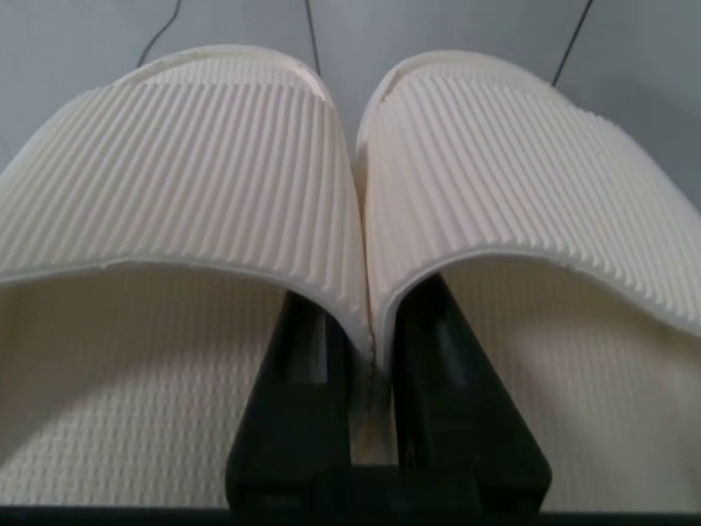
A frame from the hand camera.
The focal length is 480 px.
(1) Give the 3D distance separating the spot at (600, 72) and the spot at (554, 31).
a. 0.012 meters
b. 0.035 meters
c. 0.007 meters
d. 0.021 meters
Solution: b.
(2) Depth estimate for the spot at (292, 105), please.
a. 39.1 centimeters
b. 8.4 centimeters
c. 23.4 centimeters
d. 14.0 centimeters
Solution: d.
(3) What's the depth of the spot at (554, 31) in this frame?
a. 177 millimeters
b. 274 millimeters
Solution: b.
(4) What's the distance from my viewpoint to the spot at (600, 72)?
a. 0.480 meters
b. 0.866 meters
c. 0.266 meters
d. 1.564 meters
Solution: c.
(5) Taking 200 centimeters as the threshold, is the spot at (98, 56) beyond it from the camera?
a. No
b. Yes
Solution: a.
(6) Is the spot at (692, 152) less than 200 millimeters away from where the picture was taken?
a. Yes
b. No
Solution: b.
